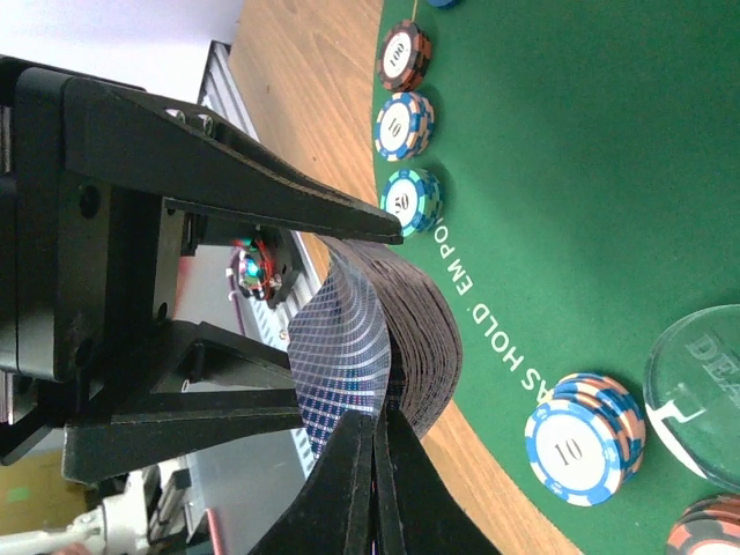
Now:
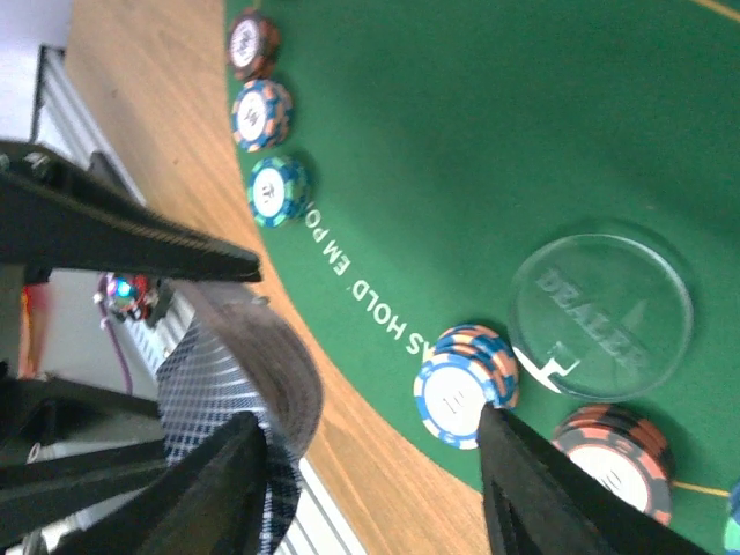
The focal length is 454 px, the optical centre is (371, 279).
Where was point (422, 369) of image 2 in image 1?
[538, 410]
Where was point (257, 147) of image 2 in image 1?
[396, 158]
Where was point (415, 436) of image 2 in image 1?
[517, 474]
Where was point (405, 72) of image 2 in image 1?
[563, 97]
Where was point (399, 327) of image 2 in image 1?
[516, 359]
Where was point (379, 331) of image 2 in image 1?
[494, 358]
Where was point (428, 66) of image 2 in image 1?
[590, 94]
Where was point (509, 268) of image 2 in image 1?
[653, 323]
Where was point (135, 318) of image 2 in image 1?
[259, 297]
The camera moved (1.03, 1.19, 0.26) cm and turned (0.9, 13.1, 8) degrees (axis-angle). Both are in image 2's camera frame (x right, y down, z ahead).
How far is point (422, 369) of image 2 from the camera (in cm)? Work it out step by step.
Same point in image 1: (538, 410)
Lens distortion: small
With the camera's turn undone = (538, 410) rotated by (-0.9, -13.1, -8) degrees = (444, 394)
Disparity in y = 394 − 369 = 25 px
Pixels from centre = 394 − 279 = 115 px
Depth = (focal length × move down − pixels from centre × move ahead) / disparity = (454 × 1.19 − 115 × 0.26) / 25 = (540.26 − 29.9) / 25 = 510.36 / 25 = 20.4 cm
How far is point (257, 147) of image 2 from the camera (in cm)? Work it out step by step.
Same point in image 1: (396, 158)
Lens distortion: small
With the camera's turn undone = (396, 158) rotated by (-0.9, -13.1, -8) degrees = (275, 169)
Disparity in y = 169 − 147 = 22 px
Pixels from centre = 169 − 279 = -110 px
Depth = (focal length × move down − pixels from centre × move ahead) / disparity = (454 × 1.19 − (-110) × 0.26) / 22 = (540.26 − (-28.6)) / 22 = 568.86 / 22 = 25.9 cm
